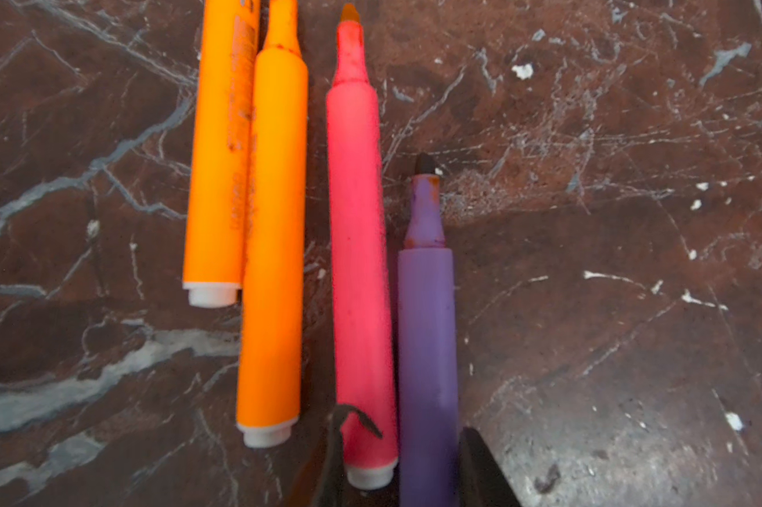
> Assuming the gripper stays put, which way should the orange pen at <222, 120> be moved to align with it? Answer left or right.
Right.
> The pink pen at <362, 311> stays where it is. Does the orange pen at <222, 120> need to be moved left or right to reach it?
Right.
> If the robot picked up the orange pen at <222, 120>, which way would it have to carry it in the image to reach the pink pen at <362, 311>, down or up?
Down.
